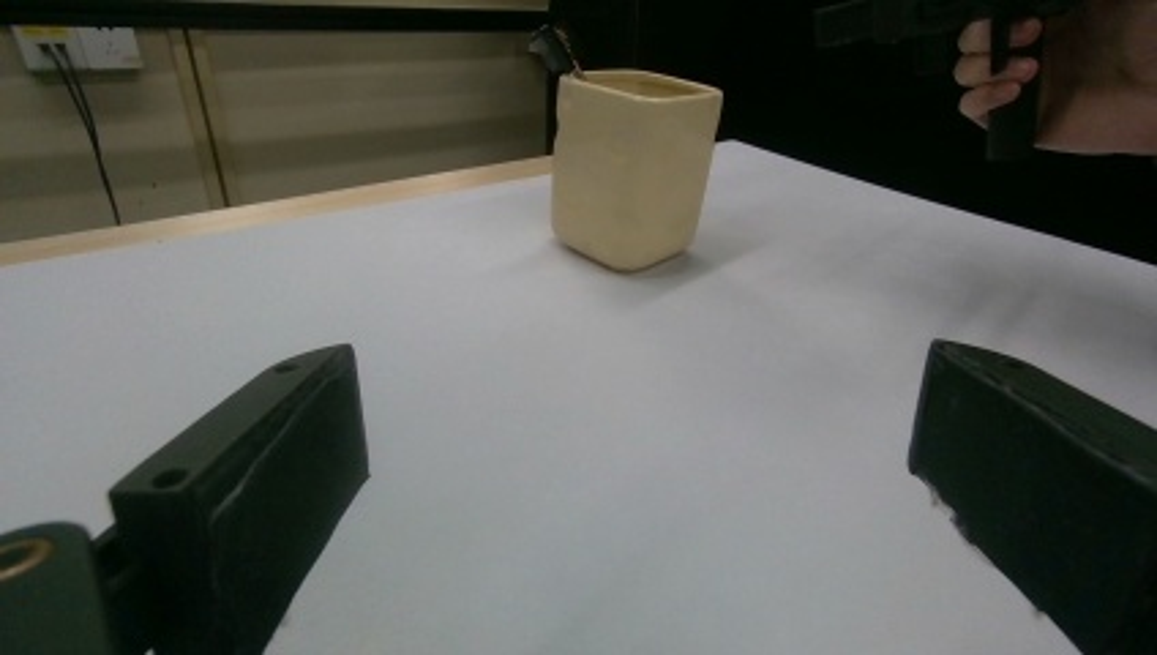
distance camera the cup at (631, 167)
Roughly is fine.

0.34 meters

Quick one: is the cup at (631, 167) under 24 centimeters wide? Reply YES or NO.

YES

